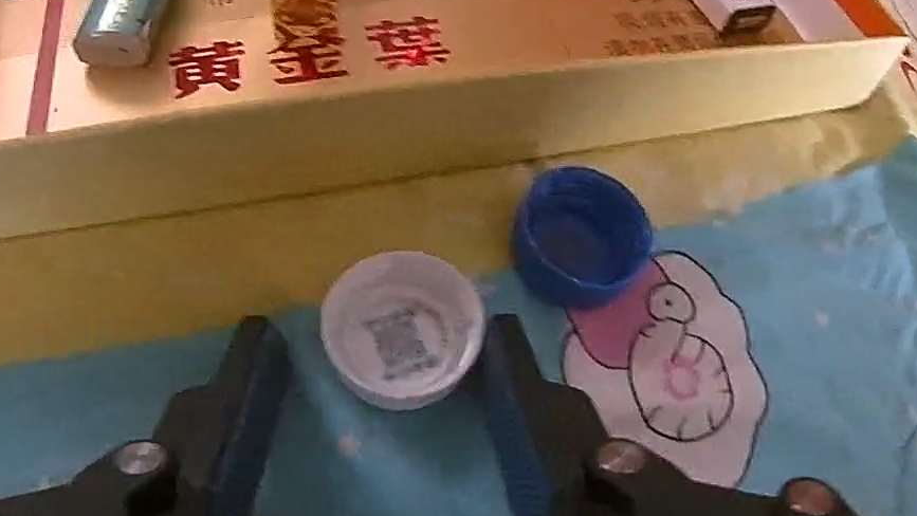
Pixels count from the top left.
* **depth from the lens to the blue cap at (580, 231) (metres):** 0.138
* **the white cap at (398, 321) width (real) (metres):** 0.029
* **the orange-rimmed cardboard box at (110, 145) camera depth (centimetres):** 11.8
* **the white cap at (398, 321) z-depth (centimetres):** 11.9
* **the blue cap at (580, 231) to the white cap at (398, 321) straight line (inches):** 1.8
